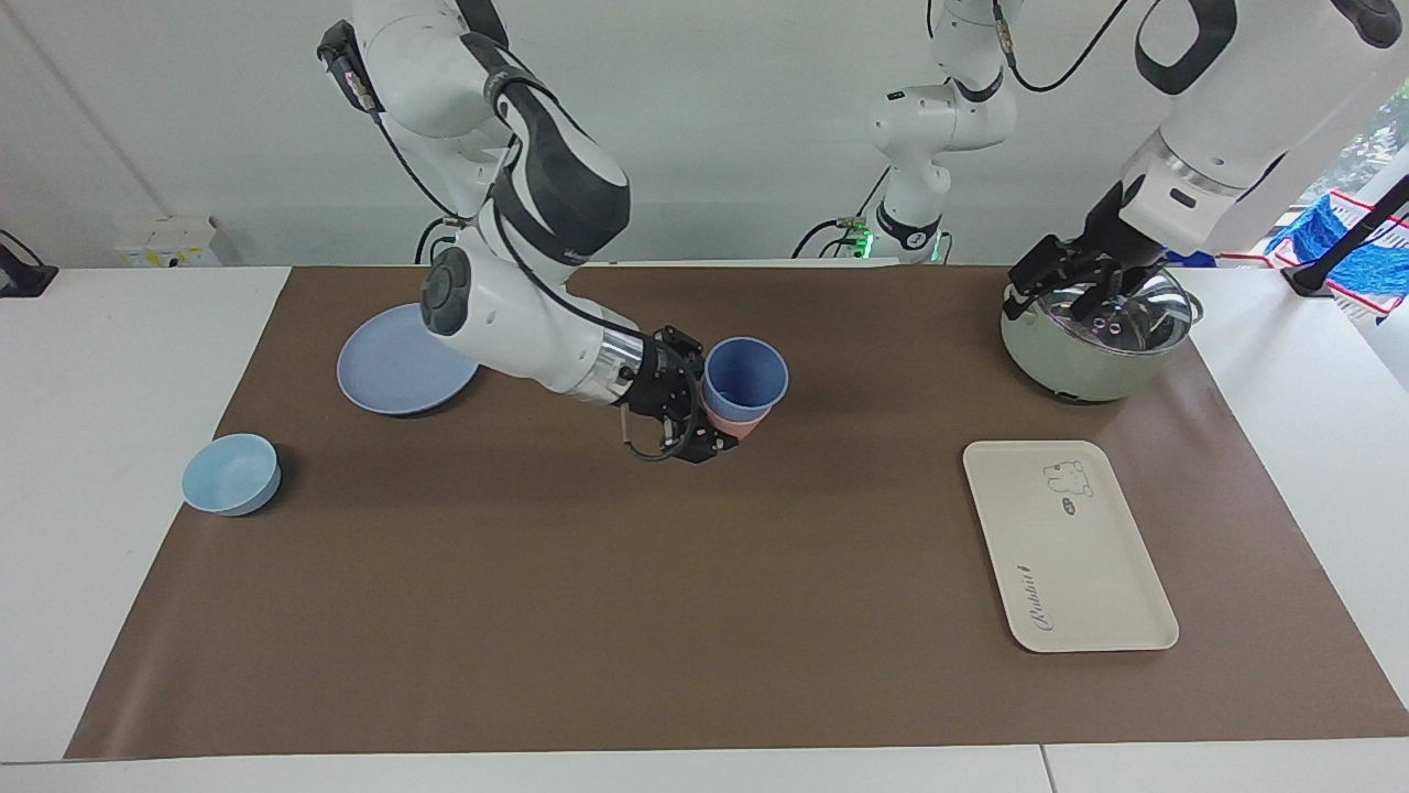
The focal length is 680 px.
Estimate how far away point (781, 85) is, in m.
1.629
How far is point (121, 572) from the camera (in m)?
0.887
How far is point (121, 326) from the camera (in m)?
1.133
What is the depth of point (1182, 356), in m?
1.129
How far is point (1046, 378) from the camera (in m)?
1.062
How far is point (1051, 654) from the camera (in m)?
0.846
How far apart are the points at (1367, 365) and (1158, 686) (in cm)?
77.8
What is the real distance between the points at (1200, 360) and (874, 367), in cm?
55.9
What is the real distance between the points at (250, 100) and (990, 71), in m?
1.624
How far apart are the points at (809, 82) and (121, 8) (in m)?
1.490
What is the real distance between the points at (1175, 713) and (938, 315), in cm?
65.6
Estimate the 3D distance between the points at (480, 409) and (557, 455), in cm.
15.2
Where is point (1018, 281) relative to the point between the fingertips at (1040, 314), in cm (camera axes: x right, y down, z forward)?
-6.1, -2.2, -7.9
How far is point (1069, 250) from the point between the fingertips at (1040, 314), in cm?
11.1
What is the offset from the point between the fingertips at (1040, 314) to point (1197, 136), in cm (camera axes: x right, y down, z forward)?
2.1, -11.5, -20.4
